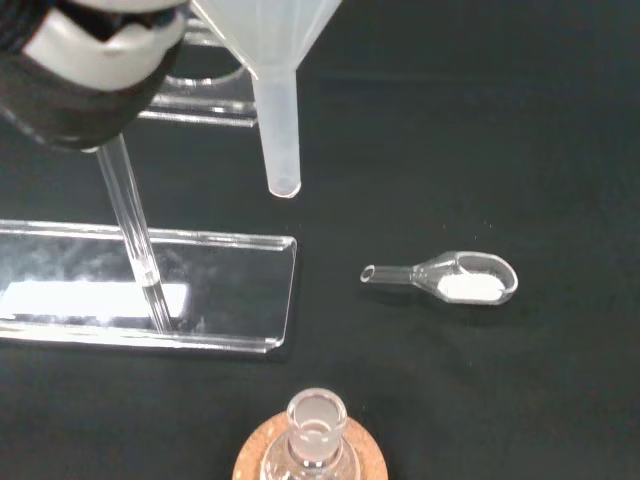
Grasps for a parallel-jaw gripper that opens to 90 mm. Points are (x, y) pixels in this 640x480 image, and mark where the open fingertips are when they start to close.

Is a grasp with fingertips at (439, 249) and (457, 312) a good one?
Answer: Yes

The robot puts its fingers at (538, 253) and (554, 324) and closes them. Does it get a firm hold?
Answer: No

